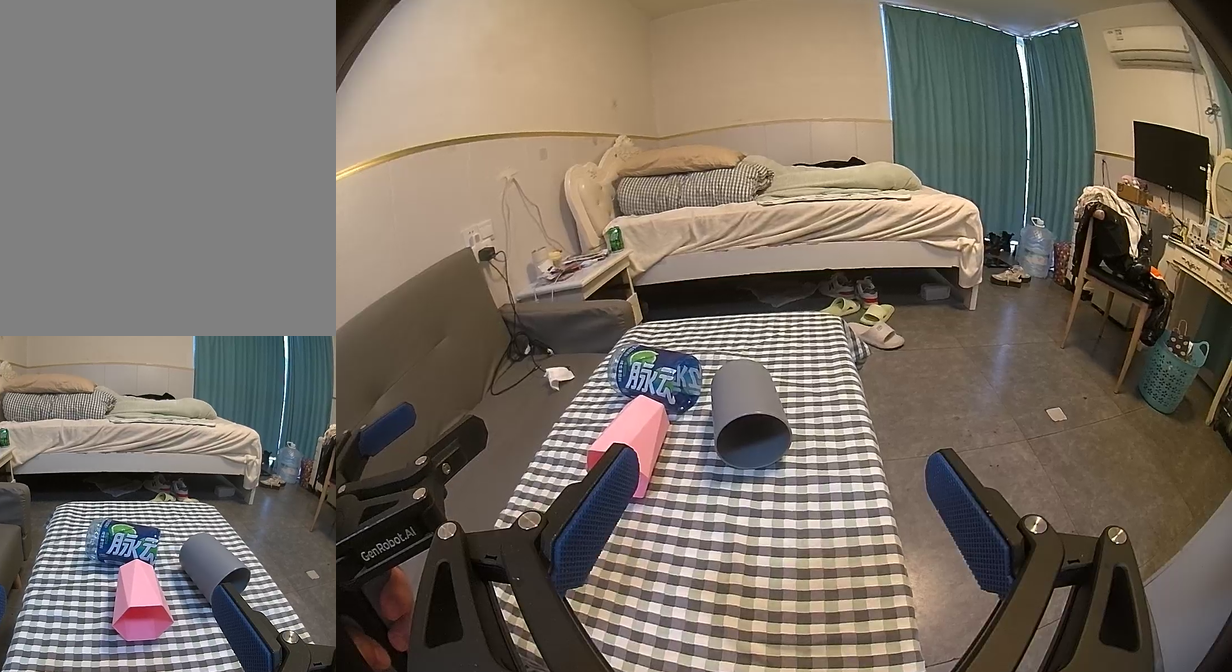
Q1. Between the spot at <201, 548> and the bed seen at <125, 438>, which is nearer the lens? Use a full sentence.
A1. When the bed seen at <125, 438> and the spot at <201, 548> are compared by distance to the camera, the closer is the spot at <201, 548>.

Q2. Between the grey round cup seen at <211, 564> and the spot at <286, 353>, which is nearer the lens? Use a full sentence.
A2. When the spot at <286, 353> and the grey round cup seen at <211, 564> are compared by distance to the camera, the closer is the grey round cup seen at <211, 564>.

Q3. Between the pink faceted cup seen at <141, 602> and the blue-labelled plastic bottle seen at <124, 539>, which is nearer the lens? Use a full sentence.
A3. When the blue-labelled plastic bottle seen at <124, 539> and the pink faceted cup seen at <141, 602> are compared by distance to the camera, the closer is the pink faceted cup.

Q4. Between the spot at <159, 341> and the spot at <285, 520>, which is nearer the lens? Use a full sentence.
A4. When the spot at <285, 520> and the spot at <159, 341> are compared by distance to the camera, the closer is the spot at <285, 520>.

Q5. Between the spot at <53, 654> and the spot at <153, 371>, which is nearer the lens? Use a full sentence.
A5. When the spot at <153, 371> and the spot at <53, 654> are compared by distance to the camera, the closer is the spot at <53, 654>.

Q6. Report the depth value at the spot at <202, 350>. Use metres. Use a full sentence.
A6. The spot at <202, 350> is at a depth of 2.91 m.

